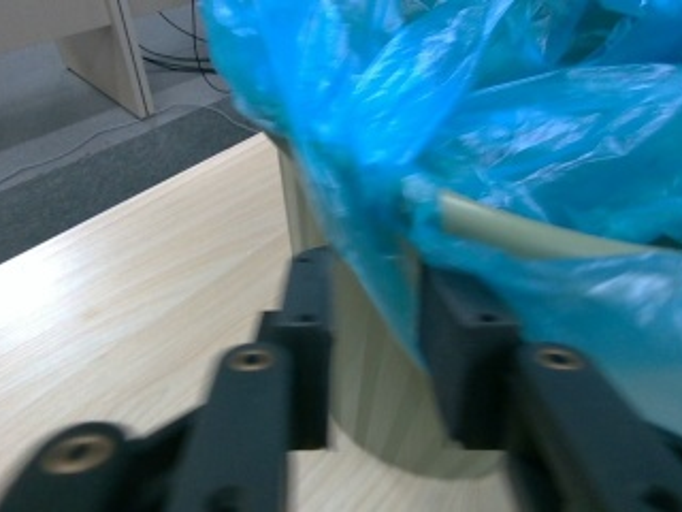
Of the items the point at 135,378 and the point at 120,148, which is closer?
the point at 135,378

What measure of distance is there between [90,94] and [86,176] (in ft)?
1.624

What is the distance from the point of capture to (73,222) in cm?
123.7

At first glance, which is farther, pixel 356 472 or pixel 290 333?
pixel 356 472

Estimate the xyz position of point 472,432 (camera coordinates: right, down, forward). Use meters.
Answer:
(0.023, 0.031, 0.081)

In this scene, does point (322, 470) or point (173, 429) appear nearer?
point (173, 429)

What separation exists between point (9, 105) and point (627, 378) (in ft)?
6.586

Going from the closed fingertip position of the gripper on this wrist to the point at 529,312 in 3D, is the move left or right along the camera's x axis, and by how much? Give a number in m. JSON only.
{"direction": "right", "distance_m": 0.027}

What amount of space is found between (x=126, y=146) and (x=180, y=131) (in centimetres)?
17.8

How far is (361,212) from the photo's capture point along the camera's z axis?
95 millimetres

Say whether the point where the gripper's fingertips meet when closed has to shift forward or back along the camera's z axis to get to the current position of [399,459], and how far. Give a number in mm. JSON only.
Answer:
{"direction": "forward", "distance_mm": 128}

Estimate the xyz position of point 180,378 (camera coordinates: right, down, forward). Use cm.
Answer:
(-9.7, 7.4, 27.7)

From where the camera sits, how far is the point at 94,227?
0.358 metres

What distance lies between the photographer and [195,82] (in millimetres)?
1779

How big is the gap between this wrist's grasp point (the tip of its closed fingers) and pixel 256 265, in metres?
0.240

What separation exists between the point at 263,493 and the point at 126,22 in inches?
65.00

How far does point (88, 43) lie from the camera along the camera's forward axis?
1553 millimetres

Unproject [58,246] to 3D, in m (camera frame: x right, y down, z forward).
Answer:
(-0.210, -0.007, 0.342)

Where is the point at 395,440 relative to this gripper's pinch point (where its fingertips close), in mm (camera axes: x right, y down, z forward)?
(17, 84, 116)

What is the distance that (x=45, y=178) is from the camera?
4.440 feet

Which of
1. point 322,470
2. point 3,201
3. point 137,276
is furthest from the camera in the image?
point 3,201

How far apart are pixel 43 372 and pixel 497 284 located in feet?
0.935

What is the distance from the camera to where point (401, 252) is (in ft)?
0.322

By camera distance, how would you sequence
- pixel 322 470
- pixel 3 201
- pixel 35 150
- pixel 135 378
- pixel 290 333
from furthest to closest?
pixel 35 150 > pixel 3 201 > pixel 135 378 > pixel 322 470 > pixel 290 333

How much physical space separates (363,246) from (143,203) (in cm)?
32.7

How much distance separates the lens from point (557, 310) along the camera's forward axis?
0.292 feet

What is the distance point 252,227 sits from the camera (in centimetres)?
37.0
